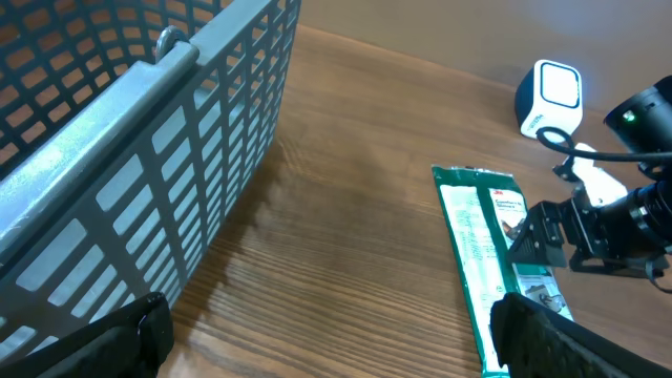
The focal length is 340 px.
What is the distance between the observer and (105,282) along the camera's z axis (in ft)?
0.61

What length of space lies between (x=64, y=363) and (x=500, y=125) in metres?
0.67

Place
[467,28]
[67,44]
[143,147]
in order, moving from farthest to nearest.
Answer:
[467,28] > [67,44] > [143,147]

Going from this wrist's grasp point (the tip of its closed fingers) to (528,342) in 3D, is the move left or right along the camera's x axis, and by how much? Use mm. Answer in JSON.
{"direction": "right", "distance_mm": 48}

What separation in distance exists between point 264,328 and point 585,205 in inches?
13.85

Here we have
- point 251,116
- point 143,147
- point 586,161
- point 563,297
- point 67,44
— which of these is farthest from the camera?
point 563,297

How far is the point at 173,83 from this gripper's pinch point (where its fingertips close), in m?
0.12

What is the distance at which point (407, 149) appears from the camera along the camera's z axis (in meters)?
0.53

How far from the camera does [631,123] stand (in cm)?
29.1

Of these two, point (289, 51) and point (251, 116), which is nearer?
point (251, 116)

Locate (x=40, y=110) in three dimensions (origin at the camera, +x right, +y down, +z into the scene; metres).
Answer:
(-0.266, -0.071, 0.302)

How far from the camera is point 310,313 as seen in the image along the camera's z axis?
360 mm

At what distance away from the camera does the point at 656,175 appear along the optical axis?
29.4cm

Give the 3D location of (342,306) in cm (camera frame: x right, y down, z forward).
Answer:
(0.6, 12.6, 37.1)

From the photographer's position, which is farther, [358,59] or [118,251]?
[358,59]

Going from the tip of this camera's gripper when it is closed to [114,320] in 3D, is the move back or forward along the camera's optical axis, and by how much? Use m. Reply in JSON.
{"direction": "back", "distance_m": 0.020}

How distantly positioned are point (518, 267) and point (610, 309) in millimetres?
128

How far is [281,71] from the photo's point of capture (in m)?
0.33

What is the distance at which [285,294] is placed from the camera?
0.37m

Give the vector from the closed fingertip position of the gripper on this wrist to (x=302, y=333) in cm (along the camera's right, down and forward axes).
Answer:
(-3.4, 11.3, 25.2)

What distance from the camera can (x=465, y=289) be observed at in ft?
1.33

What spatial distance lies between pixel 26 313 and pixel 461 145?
552 mm

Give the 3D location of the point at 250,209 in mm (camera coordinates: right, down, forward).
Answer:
(-107, 24, 419)

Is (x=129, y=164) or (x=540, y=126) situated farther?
(x=540, y=126)

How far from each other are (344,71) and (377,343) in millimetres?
464

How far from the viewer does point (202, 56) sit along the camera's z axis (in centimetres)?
16.9

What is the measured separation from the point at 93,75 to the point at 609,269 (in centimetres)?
58.5
